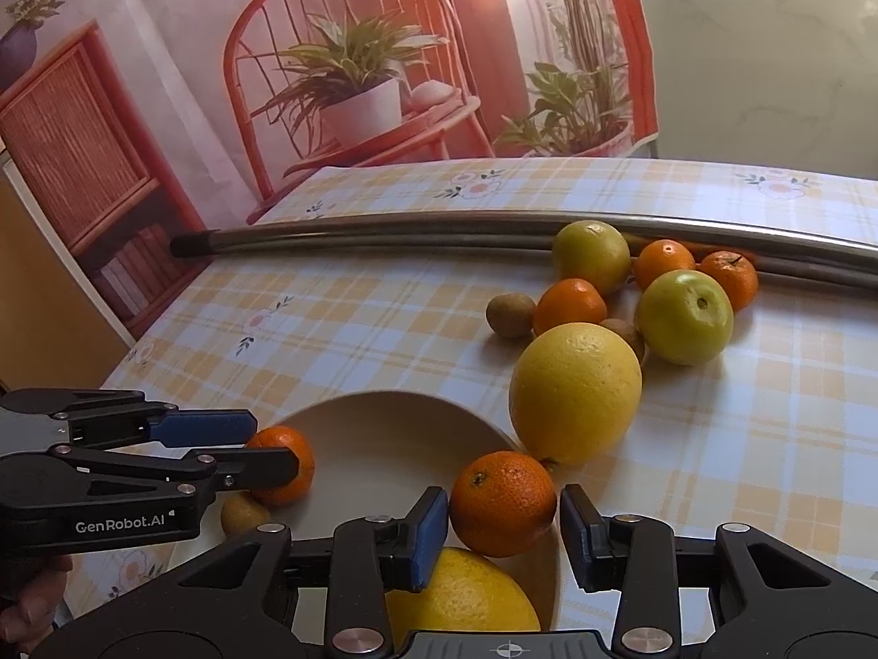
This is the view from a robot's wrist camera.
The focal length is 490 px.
Which is smaller in real life, the orange located at x=502, y=498 or the green apple located at x=684, y=317? Answer: The orange
Which horizontal direction does the orange located at x=502, y=498 take toward the green apple located at x=684, y=317 in this image, right or left? Answer: Right
i need to know: does the orange located at x=502, y=498 go farther from the camera or closer to the camera when it's moved to the green apple located at x=684, y=317? Answer: Farther
